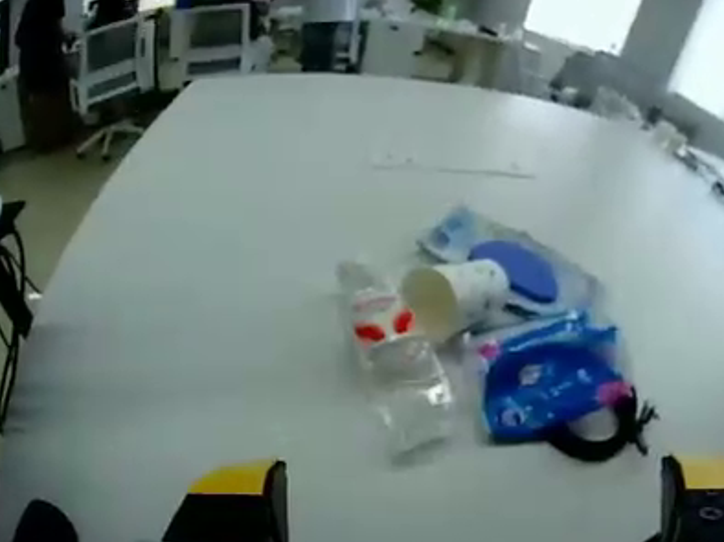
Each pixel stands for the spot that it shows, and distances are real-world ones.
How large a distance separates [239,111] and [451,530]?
0.808 metres

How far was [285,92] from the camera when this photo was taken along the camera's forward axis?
860mm

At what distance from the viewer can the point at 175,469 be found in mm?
239

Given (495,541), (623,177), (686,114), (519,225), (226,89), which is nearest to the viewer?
(495,541)

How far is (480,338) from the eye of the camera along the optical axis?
1.083 feet

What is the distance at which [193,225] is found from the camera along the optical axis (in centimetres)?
45.3

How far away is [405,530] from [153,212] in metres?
0.470

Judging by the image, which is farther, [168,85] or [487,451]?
[168,85]

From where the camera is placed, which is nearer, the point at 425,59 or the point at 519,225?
the point at 519,225

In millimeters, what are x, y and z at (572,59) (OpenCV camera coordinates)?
(1409, -1593, 2242)

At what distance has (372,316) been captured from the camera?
29.1 cm

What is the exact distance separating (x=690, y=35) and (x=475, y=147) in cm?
255.9

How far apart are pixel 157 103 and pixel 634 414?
11.532 feet

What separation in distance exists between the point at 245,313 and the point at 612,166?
85.1 cm

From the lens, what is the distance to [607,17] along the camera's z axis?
94.26 inches

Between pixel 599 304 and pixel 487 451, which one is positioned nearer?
pixel 487 451

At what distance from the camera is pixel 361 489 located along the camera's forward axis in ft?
0.789

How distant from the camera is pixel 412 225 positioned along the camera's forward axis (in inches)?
18.80

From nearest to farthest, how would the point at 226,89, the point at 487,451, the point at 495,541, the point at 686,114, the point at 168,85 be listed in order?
the point at 495,541, the point at 487,451, the point at 226,89, the point at 686,114, the point at 168,85

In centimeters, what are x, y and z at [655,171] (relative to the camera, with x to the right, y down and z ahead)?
(77.1, -29.4, 81.8)

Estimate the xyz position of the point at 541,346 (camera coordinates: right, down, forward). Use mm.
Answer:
(146, 62, 292)

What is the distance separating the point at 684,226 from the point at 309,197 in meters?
0.720

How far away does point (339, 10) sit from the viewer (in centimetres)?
221.9
